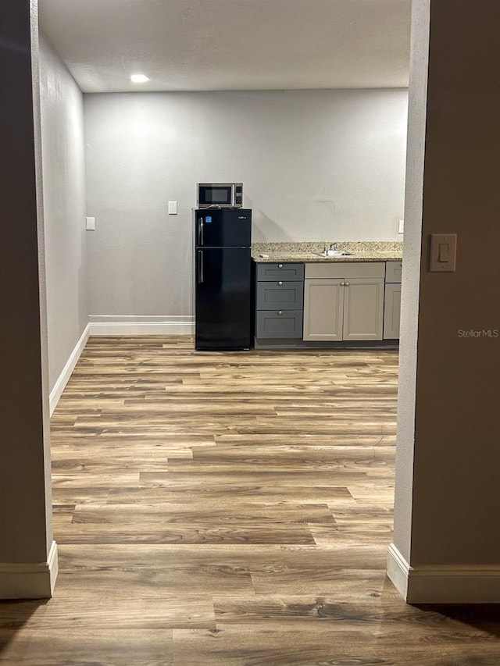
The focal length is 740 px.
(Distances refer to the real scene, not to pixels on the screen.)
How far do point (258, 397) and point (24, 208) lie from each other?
3069 millimetres

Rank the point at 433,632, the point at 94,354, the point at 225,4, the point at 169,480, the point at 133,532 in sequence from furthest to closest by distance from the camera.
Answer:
the point at 94,354 > the point at 225,4 > the point at 169,480 > the point at 133,532 > the point at 433,632

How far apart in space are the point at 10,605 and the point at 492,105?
2165 millimetres

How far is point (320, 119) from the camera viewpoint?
23.6 feet

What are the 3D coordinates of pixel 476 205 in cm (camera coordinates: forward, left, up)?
(226, -69, 39)

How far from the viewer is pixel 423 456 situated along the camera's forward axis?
2375mm

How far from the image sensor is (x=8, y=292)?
228cm

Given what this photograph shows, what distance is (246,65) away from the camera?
5887mm

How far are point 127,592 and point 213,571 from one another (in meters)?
0.32

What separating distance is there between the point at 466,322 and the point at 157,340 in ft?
17.2

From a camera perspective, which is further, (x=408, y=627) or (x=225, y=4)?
(x=225, y=4)

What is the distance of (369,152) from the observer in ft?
23.9

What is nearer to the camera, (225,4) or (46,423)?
(46,423)

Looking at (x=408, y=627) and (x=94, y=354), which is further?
(x=94, y=354)

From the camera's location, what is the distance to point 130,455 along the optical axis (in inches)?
152

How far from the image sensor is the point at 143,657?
6.89ft

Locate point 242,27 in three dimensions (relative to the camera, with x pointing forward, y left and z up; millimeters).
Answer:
(4625, 46, 1908)

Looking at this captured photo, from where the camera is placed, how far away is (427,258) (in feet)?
7.47

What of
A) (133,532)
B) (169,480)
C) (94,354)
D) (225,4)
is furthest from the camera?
(94,354)

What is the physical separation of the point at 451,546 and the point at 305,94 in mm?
5597

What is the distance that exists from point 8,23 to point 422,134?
4.14 ft

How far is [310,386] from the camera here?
543cm

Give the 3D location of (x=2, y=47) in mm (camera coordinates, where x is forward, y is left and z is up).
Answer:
(2158, 721, 833)
